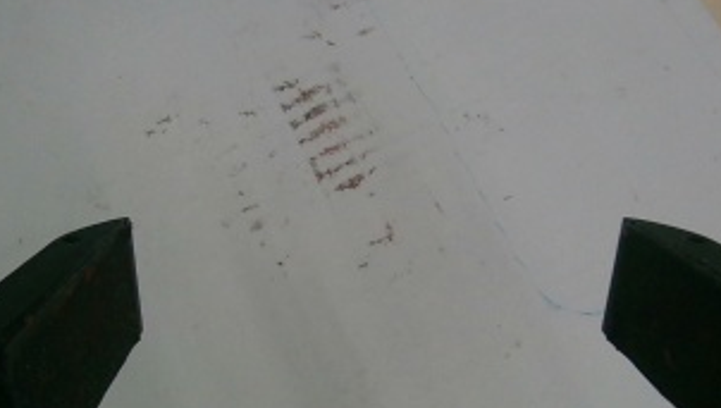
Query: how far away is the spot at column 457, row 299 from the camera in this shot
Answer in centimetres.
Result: 26.3 centimetres.
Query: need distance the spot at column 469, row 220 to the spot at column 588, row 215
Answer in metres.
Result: 0.067 metres.
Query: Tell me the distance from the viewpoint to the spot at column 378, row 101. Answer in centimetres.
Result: 29.0 centimetres.
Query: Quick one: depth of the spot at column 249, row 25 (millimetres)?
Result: 293 millimetres.
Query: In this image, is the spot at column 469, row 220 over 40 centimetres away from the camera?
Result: No.
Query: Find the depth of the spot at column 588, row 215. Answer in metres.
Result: 0.289 metres.
